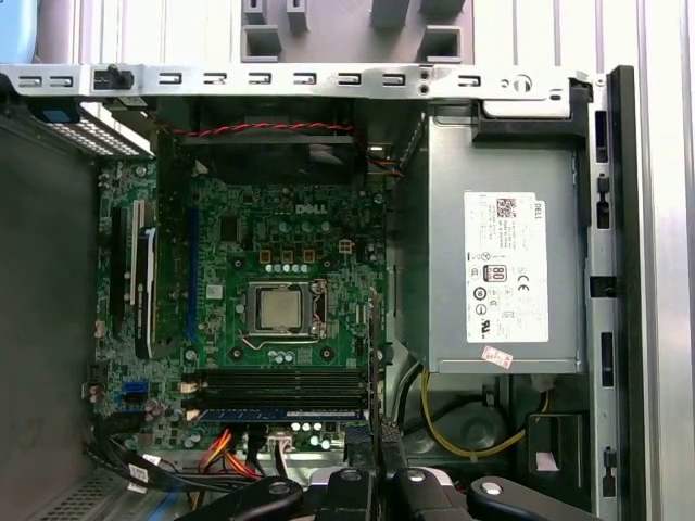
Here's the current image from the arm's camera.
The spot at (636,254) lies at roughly 8.1 inches from the camera.
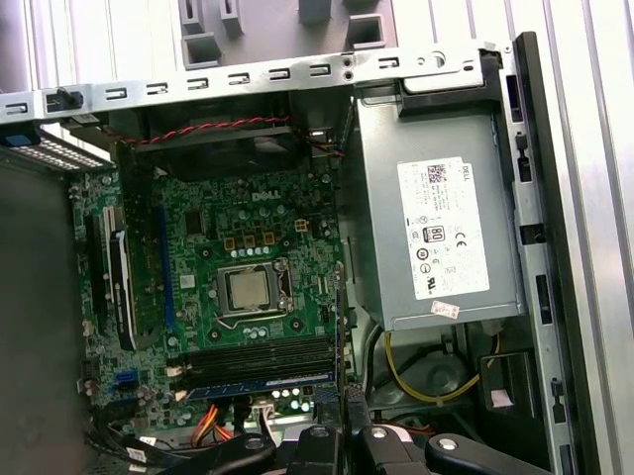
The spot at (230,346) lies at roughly 14.0 inches from the camera.
